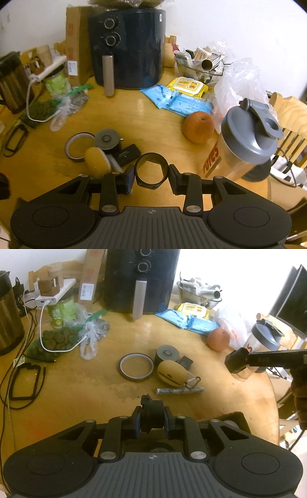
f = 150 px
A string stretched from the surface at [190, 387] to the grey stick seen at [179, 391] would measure 1.0 in.
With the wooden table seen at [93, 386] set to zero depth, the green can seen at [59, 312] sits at 2.2 in.
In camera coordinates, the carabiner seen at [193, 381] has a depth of 13.4 in.
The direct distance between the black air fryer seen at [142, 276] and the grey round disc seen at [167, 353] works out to 10.6 in.
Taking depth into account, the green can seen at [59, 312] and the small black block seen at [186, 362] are 16.3 in apart.
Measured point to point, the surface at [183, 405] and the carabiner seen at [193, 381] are 2.3 in apart.
